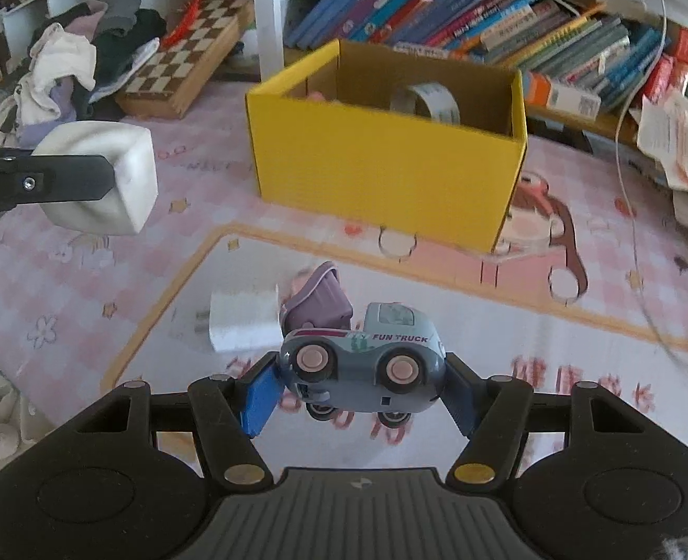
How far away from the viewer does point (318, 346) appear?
118 mm

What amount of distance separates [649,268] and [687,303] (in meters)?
0.06

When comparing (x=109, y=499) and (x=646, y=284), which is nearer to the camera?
(x=109, y=499)

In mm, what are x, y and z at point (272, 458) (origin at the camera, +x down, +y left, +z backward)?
(112, 46, -226)

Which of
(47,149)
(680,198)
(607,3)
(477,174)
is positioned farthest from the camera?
(607,3)

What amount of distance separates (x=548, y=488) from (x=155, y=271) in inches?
13.76

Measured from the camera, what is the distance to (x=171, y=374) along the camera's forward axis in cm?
26.3

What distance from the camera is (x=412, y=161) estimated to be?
298 mm

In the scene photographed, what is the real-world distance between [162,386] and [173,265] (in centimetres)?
12.2

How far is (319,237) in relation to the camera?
0.36 meters

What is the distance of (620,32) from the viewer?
398 mm

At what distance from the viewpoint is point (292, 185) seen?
1.196 ft

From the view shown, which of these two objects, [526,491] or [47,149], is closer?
[526,491]

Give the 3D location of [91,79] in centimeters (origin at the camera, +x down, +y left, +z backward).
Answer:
(-32.1, 41.9, -47.8)

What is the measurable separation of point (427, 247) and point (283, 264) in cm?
13.0

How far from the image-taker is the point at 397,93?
42.3 cm

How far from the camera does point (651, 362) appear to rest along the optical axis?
0.843 feet

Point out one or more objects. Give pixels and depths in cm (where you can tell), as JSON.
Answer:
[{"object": "cable", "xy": [620, 162]}, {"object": "white charger", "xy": [244, 320], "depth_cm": 26.4}, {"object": "grey-blue toy truck", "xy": [367, 364], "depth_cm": 11.5}, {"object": "yellow box", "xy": [383, 165], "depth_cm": 31.1}]
